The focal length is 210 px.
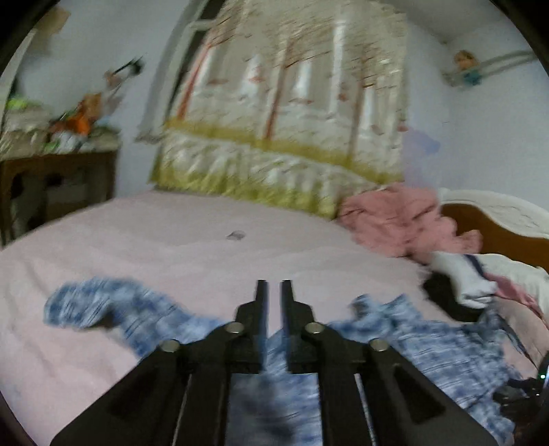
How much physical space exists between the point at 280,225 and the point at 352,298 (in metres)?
0.515

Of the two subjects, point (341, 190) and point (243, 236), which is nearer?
point (243, 236)

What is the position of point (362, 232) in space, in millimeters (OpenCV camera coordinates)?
(462, 5, 1040)

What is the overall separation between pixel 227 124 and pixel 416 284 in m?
1.218

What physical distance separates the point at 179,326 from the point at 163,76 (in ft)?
5.529

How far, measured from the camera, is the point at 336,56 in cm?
91.9

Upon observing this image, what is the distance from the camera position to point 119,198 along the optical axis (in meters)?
0.763

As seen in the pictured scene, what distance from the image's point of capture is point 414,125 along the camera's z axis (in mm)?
1157

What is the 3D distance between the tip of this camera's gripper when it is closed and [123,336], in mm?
253

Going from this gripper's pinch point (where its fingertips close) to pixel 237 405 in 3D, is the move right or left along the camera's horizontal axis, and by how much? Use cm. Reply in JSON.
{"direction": "left", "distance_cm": 4.1}

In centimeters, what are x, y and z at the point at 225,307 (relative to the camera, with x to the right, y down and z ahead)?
(-8.7, 13.6, 35.4)

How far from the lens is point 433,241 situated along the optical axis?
767 millimetres

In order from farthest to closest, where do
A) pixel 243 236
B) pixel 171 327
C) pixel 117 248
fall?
pixel 243 236, pixel 117 248, pixel 171 327

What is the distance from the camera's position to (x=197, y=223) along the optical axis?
2.357 ft

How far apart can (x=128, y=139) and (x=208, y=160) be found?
0.695 m

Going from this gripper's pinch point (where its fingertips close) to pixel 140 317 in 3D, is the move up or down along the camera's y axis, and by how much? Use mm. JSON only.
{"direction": "down", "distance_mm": 96}

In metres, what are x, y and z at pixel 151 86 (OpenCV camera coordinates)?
(-0.867, -1.015, 1.032)

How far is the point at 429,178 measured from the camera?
4.177 ft

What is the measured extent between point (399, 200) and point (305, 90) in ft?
2.749

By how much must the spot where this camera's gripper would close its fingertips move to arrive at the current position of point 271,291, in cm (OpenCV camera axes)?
(-0.5, 9.4, 31.2)

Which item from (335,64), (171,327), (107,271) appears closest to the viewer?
(171,327)

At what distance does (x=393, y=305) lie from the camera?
429 mm

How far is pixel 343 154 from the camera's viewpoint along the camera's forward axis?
3.724 feet

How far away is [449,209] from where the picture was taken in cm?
113.2

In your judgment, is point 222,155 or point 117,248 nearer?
point 117,248

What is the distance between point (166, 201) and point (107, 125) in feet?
2.843

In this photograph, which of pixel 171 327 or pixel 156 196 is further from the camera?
pixel 156 196
